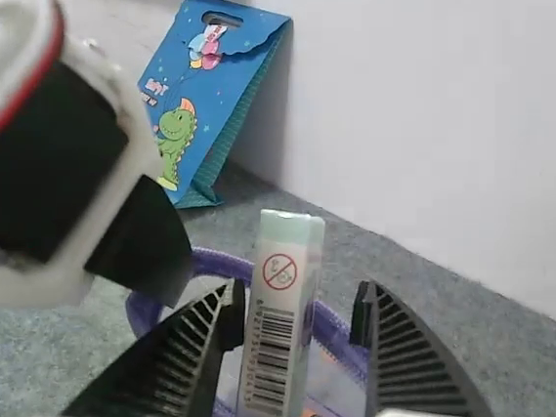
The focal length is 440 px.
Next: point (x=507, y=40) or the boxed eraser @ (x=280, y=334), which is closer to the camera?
The boxed eraser @ (x=280, y=334)
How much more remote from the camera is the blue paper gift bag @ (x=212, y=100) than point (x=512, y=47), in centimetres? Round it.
16 centimeters
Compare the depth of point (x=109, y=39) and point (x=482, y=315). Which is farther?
Point (x=109, y=39)
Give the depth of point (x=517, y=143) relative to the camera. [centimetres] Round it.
39 centimeters
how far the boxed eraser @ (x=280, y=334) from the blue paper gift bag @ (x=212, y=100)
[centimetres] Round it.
45 centimeters
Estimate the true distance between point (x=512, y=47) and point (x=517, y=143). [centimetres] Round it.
8 centimeters
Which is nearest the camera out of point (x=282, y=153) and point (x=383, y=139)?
Point (x=383, y=139)
